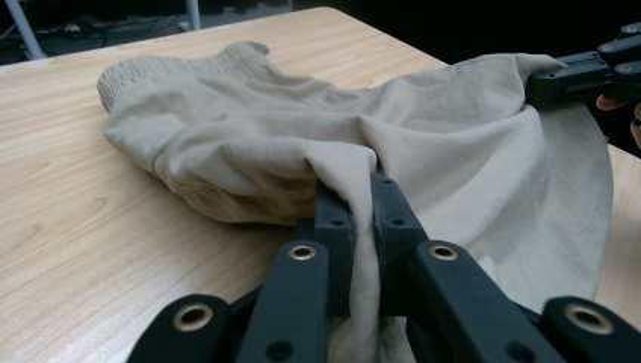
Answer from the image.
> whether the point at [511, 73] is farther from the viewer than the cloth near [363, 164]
Yes
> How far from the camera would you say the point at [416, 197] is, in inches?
Approximately 5 inches
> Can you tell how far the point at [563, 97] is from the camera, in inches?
Approximately 8 inches
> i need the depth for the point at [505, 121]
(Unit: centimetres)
Approximately 17 centimetres
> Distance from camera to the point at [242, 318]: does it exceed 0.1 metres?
No
